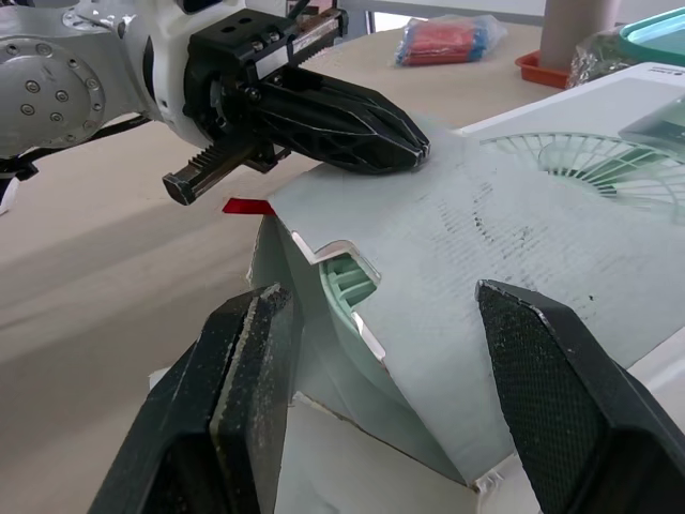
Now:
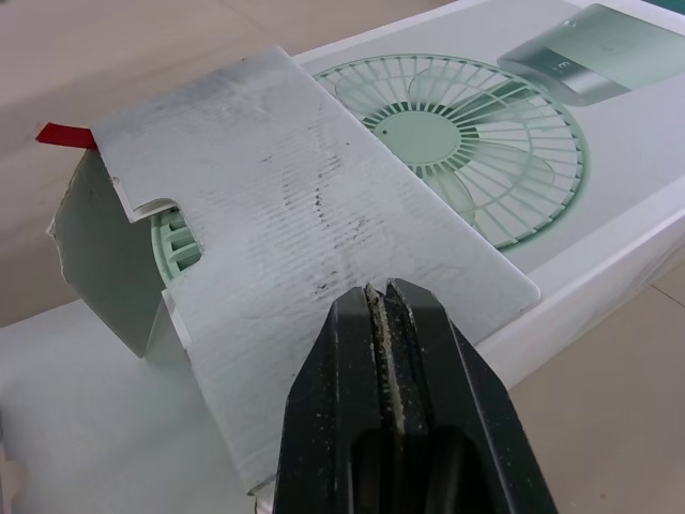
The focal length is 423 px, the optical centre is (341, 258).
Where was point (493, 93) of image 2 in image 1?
[622, 158]
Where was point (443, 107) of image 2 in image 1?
[576, 171]
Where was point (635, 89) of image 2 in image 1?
out of view
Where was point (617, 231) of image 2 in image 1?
out of view
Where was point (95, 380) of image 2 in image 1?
hidden
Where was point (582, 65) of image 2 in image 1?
out of view
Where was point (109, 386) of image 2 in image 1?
hidden
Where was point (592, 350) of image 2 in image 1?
out of view
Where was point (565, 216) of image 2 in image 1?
out of view
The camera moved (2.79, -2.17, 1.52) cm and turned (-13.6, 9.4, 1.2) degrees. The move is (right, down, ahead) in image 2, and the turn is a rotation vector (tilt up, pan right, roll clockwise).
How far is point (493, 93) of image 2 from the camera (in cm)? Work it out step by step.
Match in image 1: (622, 158)
Lens distortion: small
Without the rotation = (622, 158) rotated by (13.6, -9.4, -1.2) degrees = (547, 53)
Parallax in x = 547 − 493 = 54 px
Pixels from centre = 547 − 341 = 206 px
Depth = (focal length × move right − pixels from centre × move ahead) / parallax = (423 × 2.79 − 206 × 1.52) / 54 = (1180.17 − 313.12) / 54 = 867.05 / 54 = 16.1 cm
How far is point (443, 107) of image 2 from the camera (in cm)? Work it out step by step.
Match in image 1: (576, 171)
Lens distortion: small
Without the rotation = (576, 171) rotated by (13.6, -9.4, -1.2) degrees = (503, 66)
Parallax in x = 503 − 443 = 60 px
Pixels from centre = 503 − 341 = 162 px
Depth = (focal length × move right − pixels from centre × move ahead) / parallax = (423 × 2.79 − 162 × 1.52) / 60 = (1180.17 − 246.24) / 60 = 933.93 / 60 = 15.6 cm
